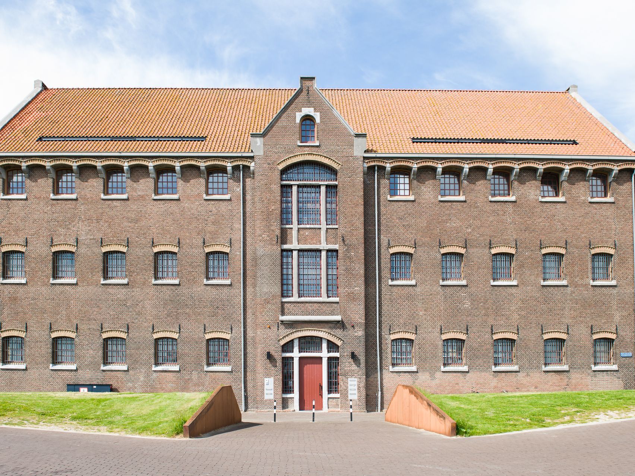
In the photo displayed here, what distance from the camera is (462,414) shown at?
71.1ft

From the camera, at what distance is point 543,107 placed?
34.9m

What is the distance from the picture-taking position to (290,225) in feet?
95.1

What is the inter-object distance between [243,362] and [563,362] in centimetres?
1576

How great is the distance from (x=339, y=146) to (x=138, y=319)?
1296 cm

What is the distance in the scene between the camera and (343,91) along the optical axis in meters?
36.3

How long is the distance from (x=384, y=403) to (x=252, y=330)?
7.25 meters

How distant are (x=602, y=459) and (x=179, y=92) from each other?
1153 inches

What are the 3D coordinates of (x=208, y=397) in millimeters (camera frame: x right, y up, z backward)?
(-4062, -5968, -22216)

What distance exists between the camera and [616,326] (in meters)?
29.9

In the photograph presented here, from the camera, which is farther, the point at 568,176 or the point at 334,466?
the point at 568,176

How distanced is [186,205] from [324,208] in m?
6.80

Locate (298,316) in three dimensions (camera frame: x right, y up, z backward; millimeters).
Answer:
(-899, -3718, -28366)

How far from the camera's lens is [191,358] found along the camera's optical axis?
2872 centimetres

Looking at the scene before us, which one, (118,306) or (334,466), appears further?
(118,306)

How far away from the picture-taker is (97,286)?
95.4ft

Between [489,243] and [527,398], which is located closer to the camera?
[527,398]

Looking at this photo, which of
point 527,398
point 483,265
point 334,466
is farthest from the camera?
point 483,265

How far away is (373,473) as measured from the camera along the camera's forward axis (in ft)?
45.2

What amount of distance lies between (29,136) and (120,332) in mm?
11377

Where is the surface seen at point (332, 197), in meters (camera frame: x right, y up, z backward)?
(0.72, 1.99, -29.36)

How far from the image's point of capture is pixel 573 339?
2971cm

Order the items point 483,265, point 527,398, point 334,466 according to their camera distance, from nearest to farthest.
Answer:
point 334,466
point 527,398
point 483,265
